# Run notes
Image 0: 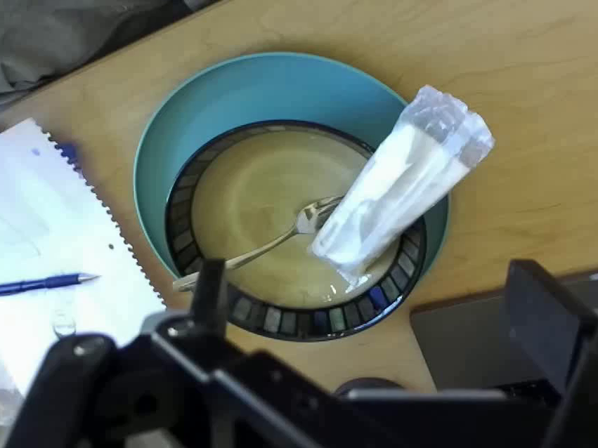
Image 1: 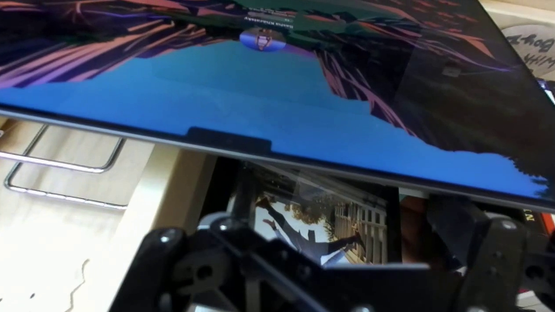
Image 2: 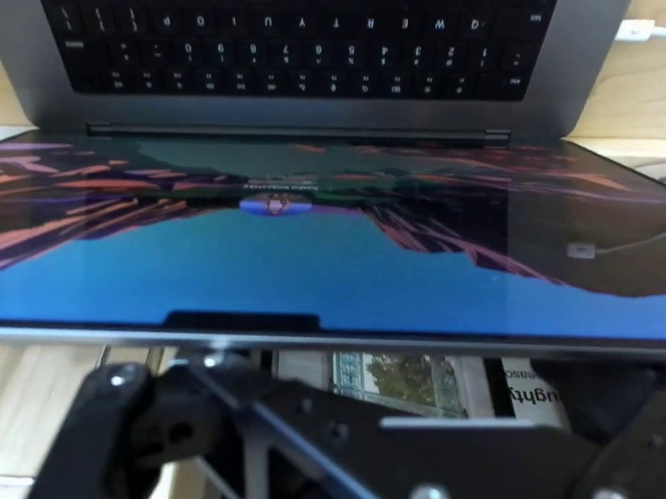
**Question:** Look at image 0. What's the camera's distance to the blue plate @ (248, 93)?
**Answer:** 15.6 inches

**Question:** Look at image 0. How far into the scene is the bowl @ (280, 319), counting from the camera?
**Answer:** 17.8 inches

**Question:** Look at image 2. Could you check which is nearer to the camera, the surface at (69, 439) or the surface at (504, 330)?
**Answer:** the surface at (69, 439)

